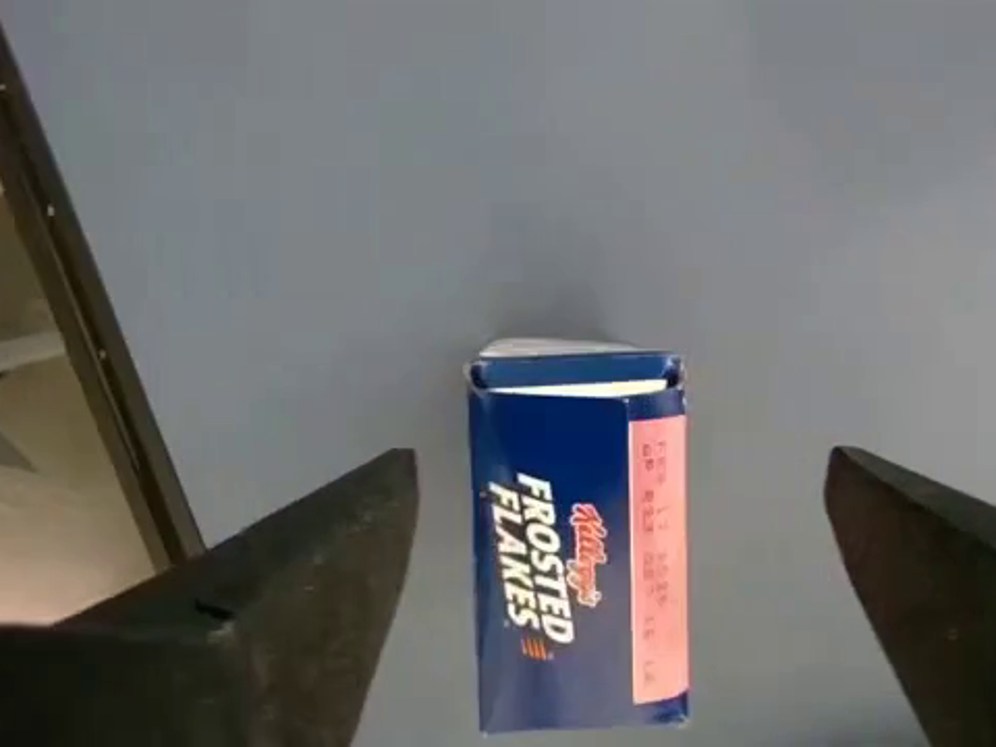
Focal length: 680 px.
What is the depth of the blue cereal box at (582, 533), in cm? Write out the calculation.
Actual span: about 4.2 cm
Endpoints: (473, 537), (686, 530)
Span in pixels = sqrt((686 - 473)^2 + (537 - 530)^2) = 213 px
Depth = focal length * actual span / span in pixels = 680 * 4.2 / 213 = 13.4 cm
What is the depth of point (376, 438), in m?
0.253
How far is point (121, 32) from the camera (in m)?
0.232
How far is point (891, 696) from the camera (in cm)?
27.2
